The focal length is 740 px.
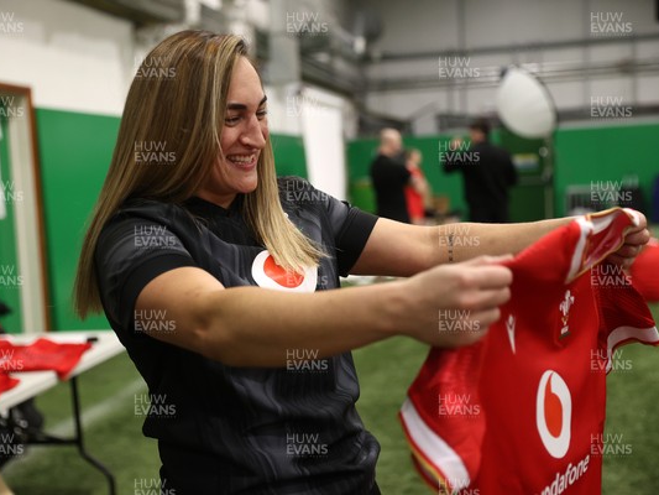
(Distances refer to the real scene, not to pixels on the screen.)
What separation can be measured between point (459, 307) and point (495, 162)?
18.6 ft

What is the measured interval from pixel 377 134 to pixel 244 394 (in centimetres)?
1367

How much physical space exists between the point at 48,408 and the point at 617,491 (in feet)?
9.99

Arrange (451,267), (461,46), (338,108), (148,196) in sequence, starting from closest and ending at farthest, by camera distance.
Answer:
(451,267) → (148,196) → (338,108) → (461,46)

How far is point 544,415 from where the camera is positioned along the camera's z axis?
117cm

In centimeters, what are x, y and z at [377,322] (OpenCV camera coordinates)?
(5, 8, 80)

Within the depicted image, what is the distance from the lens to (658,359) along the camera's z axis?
448cm

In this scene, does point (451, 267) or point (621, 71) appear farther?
point (621, 71)

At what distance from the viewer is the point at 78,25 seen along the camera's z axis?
5782 millimetres

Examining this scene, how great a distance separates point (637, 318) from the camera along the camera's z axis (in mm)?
1342

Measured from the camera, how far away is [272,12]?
10.00 meters

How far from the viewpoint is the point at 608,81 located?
14734 mm

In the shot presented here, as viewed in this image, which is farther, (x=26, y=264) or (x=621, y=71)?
(x=621, y=71)

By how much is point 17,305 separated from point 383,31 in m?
12.2

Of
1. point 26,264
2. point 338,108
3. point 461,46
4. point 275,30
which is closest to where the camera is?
point 26,264

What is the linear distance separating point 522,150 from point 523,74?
324cm

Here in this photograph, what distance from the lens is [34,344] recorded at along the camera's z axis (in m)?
2.62

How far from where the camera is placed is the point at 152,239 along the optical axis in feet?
3.23

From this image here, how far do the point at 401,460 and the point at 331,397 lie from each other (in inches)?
85.5

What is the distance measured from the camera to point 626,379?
4108mm

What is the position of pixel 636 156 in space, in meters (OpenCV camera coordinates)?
(5.63, -1.67, 13.59)

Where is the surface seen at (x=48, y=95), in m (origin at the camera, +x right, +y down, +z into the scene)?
(-2.08, -1.12, 5.42)

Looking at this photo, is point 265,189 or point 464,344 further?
point 265,189
